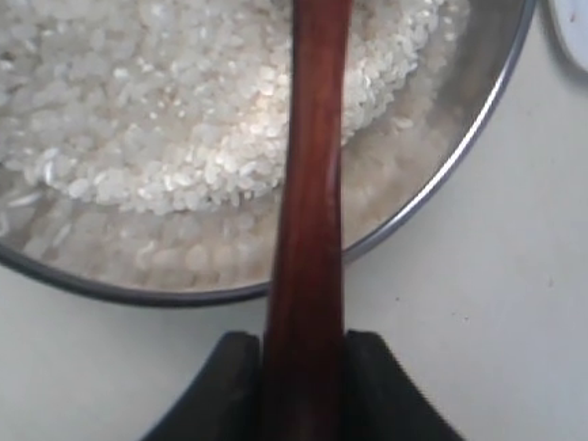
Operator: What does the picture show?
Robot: A gripper holds a reddish-brown wooden utensil over a metal bowl of white, rice-like grains on a light surface.
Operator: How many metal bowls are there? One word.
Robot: One
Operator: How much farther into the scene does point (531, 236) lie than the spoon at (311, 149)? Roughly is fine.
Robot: 17 cm
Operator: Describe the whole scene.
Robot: A shiny metal bowl holding white grains that look like rice sits on a pale surface. A dark reddish-brown wooden handle crosses over the bowl, with dark gripper fingers on either side of its lower end. Part of a white object shows in the top right corner.
